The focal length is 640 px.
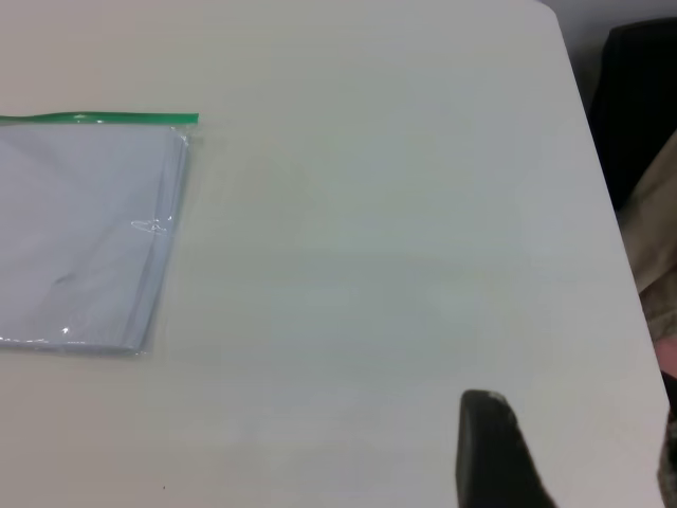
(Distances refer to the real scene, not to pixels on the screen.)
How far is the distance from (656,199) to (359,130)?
0.517 metres

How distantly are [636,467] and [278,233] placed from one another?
325 millimetres

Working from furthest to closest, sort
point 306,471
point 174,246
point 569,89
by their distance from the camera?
1. point 569,89
2. point 174,246
3. point 306,471

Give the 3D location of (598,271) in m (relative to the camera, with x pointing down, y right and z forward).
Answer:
(0.010, 0.223, 0.545)

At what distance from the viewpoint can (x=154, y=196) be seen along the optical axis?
1.853 ft

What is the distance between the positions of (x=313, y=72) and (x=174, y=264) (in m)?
0.253

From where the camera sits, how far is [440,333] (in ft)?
1.668

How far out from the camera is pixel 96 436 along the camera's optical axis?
0.456 m

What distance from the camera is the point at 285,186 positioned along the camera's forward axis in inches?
22.68

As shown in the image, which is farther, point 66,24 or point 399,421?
point 66,24

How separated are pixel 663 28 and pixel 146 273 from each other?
820mm

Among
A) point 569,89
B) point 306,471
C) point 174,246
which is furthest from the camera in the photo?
point 569,89

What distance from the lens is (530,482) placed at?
3.43 inches

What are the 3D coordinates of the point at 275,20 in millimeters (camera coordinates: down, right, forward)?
(-254, -61, 688)

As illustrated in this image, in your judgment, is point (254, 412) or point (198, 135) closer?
point (254, 412)

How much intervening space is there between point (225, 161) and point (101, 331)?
189mm

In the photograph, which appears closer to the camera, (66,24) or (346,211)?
(346,211)

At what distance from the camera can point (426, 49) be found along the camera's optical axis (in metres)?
0.675

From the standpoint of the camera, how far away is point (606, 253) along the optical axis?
0.554 metres

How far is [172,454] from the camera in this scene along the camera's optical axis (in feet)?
1.484

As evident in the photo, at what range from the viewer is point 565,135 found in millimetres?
620

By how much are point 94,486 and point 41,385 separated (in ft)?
0.286

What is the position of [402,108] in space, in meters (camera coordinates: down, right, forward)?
(-0.148, 0.068, 0.631)
